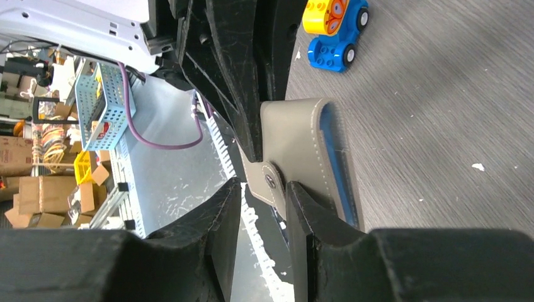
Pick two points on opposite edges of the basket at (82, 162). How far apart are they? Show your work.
Real size ≈ 33.9 cm
Edge pixels: (80, 152), (84, 182)
Size in the image = sqrt((84 - 80)^2 + (182 - 152)^2) = 30 px
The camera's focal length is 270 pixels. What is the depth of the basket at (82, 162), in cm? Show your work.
Depth = focal length * real size / size in the image = 270 * 33.9 / 30 = 305.1 cm
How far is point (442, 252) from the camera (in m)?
0.03
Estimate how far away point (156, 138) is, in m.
0.70
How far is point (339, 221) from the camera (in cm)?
8.6
